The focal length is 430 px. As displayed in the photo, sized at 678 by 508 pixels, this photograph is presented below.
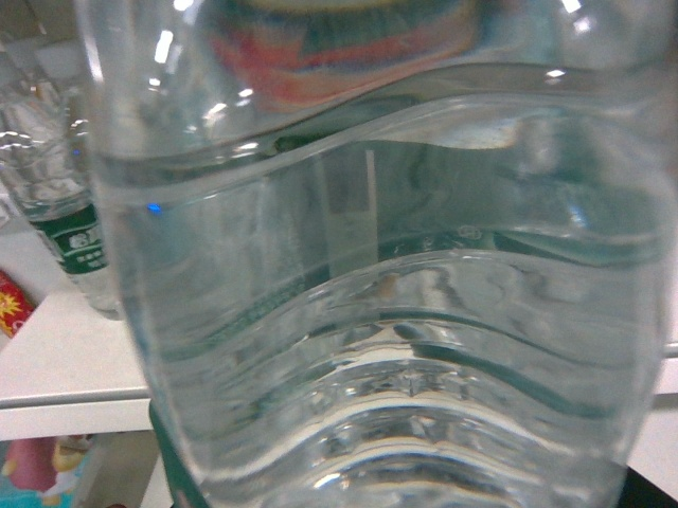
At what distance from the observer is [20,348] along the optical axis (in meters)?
0.386

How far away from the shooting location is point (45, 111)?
291 millimetres

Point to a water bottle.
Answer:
(371,297)

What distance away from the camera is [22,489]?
0.494 meters

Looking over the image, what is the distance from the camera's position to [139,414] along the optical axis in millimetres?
332

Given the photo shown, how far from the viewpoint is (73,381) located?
34.4 cm

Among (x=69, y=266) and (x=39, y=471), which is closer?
(x=69, y=266)

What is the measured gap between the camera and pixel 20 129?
0.288 metres

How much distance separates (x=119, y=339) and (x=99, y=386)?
51mm

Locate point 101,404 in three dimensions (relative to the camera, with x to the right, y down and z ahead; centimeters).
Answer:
(-19.2, 11.0, 33.0)

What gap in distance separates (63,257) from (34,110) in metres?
0.113

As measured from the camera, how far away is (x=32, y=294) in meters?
0.716

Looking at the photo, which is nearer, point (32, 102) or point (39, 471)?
point (32, 102)

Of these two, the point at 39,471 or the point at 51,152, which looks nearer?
the point at 51,152

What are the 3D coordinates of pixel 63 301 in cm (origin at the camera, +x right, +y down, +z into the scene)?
(-29.1, 3.7, 43.1)

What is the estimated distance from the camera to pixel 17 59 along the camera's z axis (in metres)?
0.273

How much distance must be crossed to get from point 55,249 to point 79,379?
0.354 feet

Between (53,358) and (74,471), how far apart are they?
0.230 meters
